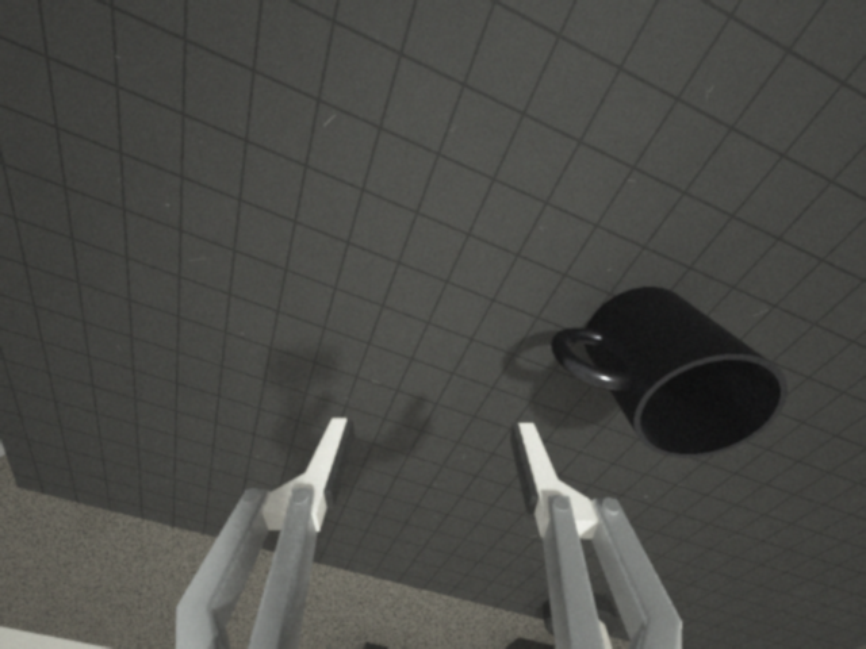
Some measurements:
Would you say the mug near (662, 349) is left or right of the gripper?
right

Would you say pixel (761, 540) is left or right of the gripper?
right

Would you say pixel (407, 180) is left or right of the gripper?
left

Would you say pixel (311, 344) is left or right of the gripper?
left

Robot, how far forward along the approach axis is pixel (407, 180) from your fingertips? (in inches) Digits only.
4.5

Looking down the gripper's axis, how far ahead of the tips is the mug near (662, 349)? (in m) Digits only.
0.049

